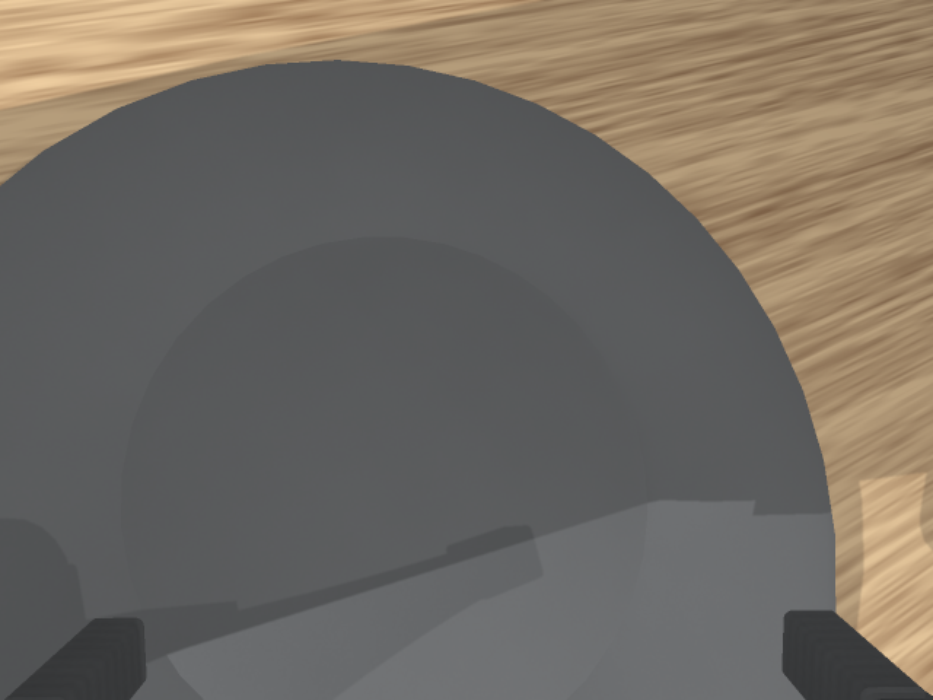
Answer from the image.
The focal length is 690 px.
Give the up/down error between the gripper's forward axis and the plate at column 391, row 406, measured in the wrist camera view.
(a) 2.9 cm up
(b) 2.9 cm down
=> a
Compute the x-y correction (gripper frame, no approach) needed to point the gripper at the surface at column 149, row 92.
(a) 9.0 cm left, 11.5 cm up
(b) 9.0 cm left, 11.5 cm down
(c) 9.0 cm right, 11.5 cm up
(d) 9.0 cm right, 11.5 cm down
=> a
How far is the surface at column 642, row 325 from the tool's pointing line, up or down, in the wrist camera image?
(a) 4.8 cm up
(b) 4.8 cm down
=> a
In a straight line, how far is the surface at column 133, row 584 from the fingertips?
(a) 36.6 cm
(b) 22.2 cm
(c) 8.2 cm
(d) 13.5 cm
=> c
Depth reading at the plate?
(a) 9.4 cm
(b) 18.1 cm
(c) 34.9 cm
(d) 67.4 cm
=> b
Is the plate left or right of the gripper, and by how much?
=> 1.9 cm left
